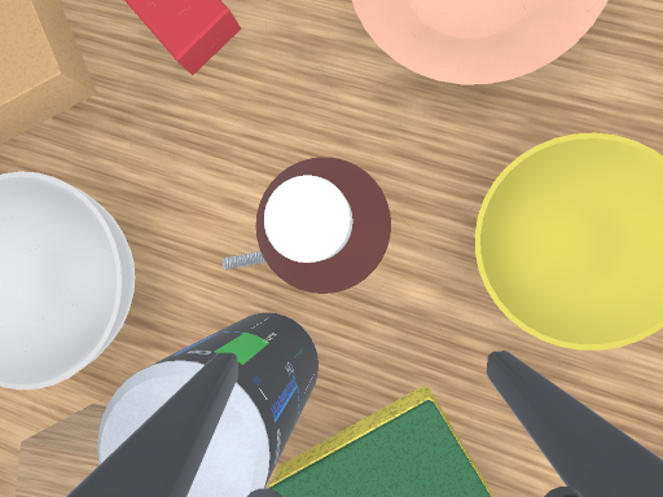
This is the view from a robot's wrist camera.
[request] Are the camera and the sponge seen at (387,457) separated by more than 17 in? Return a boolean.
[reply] False
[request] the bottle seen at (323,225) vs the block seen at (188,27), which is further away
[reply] It's the block.
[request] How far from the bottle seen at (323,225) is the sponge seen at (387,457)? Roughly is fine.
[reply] Best guess: 6 in.
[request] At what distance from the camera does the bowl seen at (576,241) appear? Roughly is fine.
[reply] It's 9 in away.
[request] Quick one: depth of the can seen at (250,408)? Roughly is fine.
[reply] Approximately 6 in.
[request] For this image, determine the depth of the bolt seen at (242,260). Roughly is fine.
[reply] 10 in, roughly.
